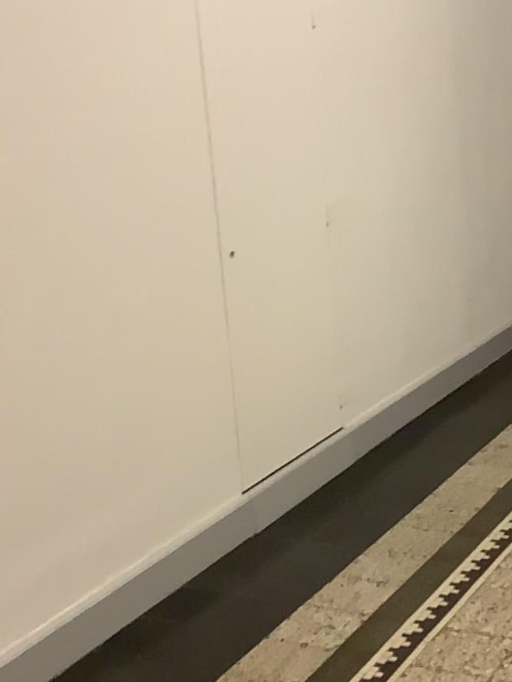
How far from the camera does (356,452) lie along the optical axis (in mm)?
4559

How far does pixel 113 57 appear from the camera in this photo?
332 centimetres

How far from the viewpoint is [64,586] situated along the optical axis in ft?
10.7

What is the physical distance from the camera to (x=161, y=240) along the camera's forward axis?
140 inches

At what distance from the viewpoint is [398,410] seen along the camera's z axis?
193 inches

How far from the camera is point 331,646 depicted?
316 cm

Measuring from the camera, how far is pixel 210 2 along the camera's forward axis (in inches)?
145

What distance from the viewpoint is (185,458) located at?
3702 mm

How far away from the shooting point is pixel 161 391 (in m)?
3.58

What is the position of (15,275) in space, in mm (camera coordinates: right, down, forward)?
(-559, -151, 3036)
